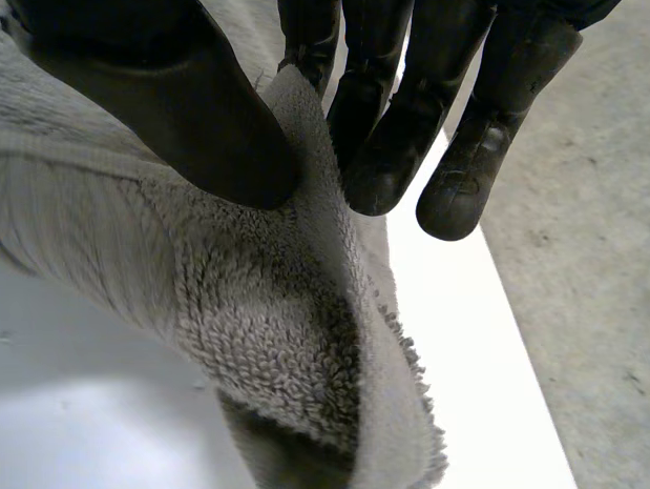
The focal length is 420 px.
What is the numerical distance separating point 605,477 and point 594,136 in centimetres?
44.2

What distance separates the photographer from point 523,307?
59.4 cm

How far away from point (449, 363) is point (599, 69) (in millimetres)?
447

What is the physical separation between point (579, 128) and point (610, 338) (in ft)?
0.928

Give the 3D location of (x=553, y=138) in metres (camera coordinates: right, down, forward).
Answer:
(0.326, -0.151, 0.588)

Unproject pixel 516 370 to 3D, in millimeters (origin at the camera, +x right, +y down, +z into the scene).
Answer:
(249, 165, 542)

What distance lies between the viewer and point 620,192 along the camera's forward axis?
538 millimetres

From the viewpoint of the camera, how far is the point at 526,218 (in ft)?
1.974

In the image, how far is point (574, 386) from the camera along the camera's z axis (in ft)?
1.808

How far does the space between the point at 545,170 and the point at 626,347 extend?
253mm

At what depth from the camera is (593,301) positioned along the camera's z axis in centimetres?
54.6

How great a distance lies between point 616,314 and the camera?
530 millimetres

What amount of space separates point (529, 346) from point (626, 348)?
111 mm

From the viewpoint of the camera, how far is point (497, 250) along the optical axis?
620 mm

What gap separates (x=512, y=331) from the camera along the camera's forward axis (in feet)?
1.878

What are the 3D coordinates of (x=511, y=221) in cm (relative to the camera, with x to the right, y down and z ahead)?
(27.6, -3.4, 61.3)

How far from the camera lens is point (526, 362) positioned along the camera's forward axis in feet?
1.870

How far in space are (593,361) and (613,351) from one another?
26 millimetres
